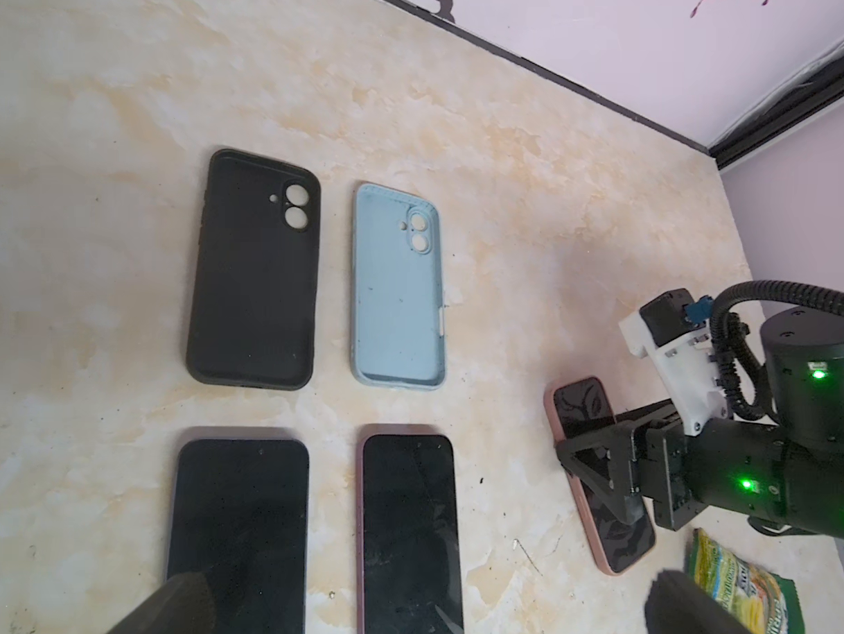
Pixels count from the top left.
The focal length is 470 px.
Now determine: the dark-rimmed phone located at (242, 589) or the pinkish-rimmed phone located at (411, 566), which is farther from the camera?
the pinkish-rimmed phone
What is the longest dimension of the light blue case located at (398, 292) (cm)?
15.2 centimetres
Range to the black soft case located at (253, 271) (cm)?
30.0 centimetres
